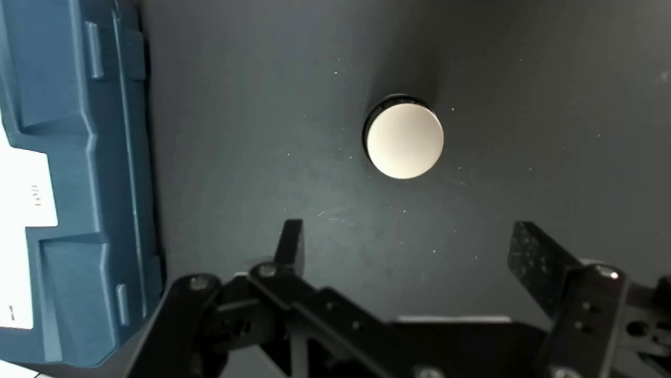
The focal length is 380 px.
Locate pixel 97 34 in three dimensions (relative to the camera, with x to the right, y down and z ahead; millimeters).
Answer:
(-195, -127, 313)

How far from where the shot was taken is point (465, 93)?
0.378 m

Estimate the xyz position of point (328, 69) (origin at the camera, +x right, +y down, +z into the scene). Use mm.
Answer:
(-9, -120, 382)

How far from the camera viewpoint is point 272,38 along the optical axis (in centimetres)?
37.7

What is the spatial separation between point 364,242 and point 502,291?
6.56 inches

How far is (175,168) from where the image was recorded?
42.0cm

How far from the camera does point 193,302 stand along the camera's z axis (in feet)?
0.325

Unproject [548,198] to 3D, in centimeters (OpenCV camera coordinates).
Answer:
(22.0, 0.8, 40.2)

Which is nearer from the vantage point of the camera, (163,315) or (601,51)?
(163,315)

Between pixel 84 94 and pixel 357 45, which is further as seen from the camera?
pixel 357 45

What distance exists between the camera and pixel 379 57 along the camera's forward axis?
0.375 meters

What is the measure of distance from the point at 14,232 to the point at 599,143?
56.3 centimetres

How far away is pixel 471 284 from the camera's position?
1.426ft

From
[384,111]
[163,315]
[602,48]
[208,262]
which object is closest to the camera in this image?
[163,315]

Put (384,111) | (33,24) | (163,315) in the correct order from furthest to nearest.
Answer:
(33,24), (384,111), (163,315)

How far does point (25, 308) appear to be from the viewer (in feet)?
1.230

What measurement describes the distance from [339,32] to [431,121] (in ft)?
0.518

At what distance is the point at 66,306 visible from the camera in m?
0.368

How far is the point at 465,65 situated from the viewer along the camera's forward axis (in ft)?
1.219

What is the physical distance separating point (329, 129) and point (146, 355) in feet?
1.088

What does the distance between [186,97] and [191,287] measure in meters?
0.340

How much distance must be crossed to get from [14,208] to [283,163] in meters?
0.245

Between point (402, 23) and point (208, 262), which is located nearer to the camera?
point (402, 23)
